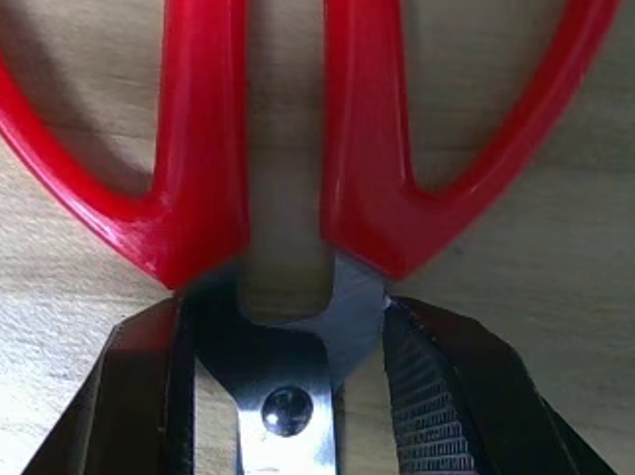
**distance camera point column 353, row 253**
10.2 centimetres

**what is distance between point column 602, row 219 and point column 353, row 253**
3.7 centimetres

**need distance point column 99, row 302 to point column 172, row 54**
3.4 centimetres

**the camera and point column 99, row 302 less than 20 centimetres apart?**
yes

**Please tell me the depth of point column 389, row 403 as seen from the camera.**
11.0 centimetres

